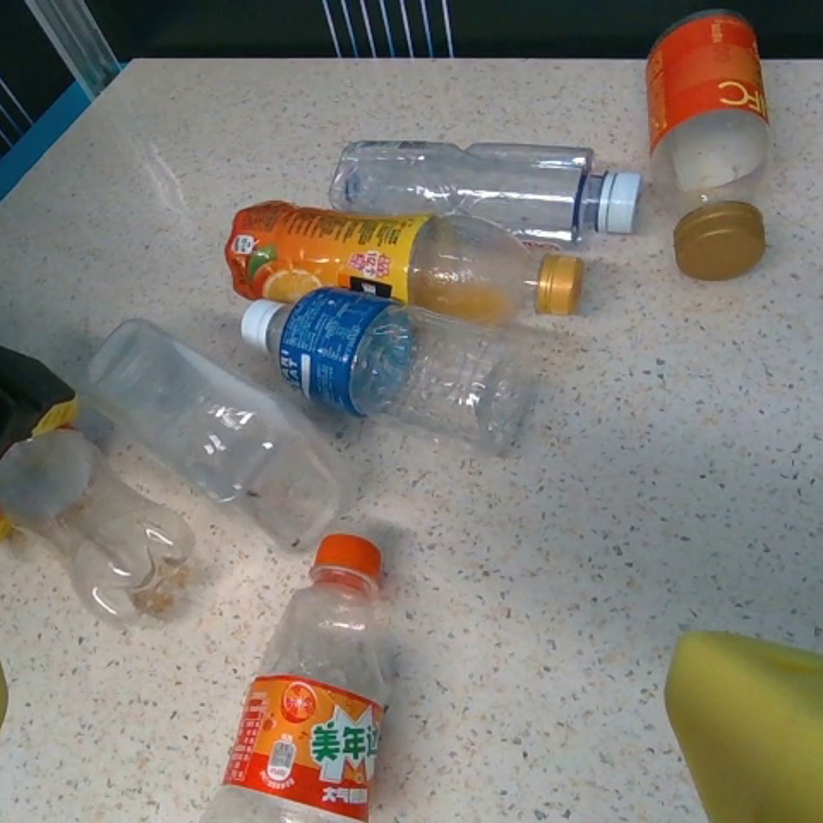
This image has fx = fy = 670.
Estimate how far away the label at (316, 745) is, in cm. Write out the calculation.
Real size ≈ 5.2 cm
Opposite edges: (240, 724), (374, 761)
Size in pixels = sqrt((374 - 240)^2 + (761 - 724)^2) = 139 px
Depth = focal length * real size / size in pixels = 670 * 5.2 / 139 = 25.1 cm
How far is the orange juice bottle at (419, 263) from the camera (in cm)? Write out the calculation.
Real size ≈ 20.1 cm
Opposite edges: (229, 243), (582, 281)
Size in pixels = sqrt((582 - 229)^2 + (281 - 243)^2) = 355 px
Depth = focal length * real size / size in pixels = 670 * 20.1 / 355 = 37.9 cm
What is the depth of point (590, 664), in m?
0.277
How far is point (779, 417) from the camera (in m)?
0.307
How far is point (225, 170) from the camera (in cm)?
55.2
